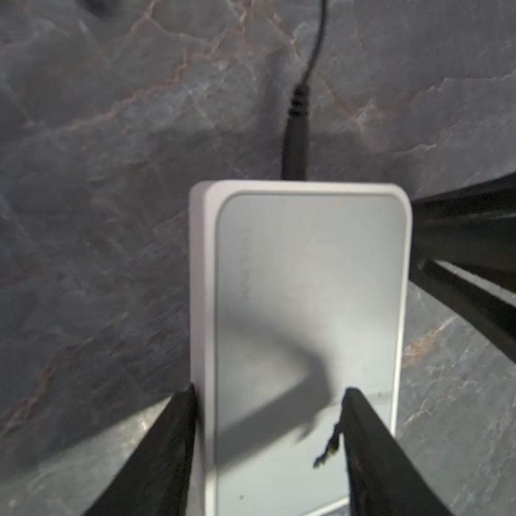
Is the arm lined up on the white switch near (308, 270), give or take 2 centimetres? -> no
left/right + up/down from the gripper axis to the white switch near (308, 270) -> right by 1.4 centimetres, up by 3.7 centimetres
